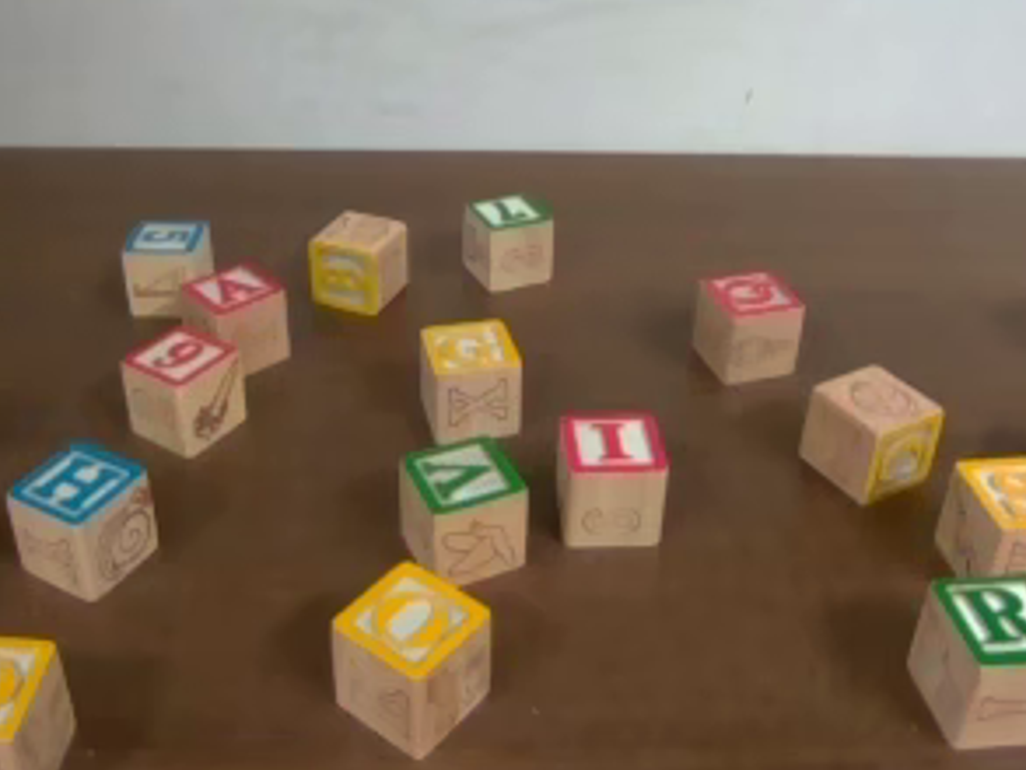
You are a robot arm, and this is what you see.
the block at pixel [411, 631] grasp width:
4.2 cm
